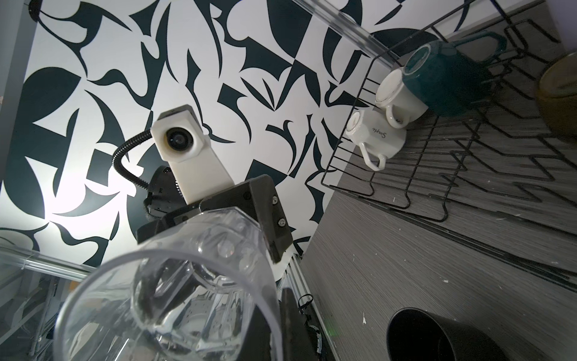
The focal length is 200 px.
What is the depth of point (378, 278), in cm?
40.9
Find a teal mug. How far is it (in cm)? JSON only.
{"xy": [445, 78], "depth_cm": 31.0}
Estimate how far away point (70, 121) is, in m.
0.57
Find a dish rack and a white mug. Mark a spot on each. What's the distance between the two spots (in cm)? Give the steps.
Dish rack: at (511, 177), depth ≈ 27.7 cm
White mug: at (403, 108), depth ≈ 41.3 cm
Difference in the image plane ≈ 14.9 cm
Depth difference = 41.3 - 27.7 = 13.6 cm
Distance = √(difference in the image plane² + depth difference²) = √(14.9² + 13.6²) = 20.2 cm
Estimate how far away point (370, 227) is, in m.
0.48
